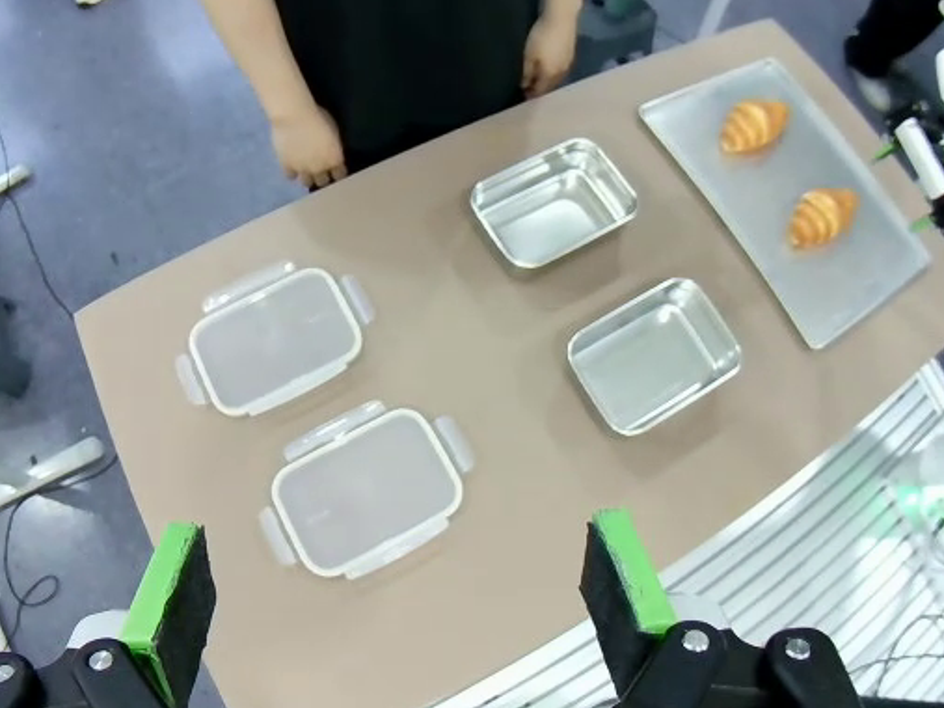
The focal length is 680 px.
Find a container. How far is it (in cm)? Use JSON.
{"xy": [367, 487], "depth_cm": 71.3}
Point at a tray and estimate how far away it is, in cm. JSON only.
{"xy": [831, 285], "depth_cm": 77.3}
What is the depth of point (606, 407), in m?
0.727
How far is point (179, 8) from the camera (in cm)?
215.5
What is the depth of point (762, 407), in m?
0.724
